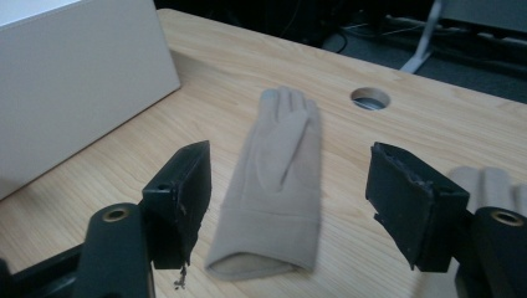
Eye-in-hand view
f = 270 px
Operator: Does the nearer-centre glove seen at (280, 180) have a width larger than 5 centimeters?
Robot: yes
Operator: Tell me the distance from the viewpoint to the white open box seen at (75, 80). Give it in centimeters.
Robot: About 28.3 centimeters from the camera.
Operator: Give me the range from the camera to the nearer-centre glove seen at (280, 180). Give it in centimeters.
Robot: Somewhere near 27.0 centimeters.
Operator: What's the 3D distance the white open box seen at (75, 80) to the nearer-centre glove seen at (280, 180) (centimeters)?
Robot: Approximately 23.9 centimeters.
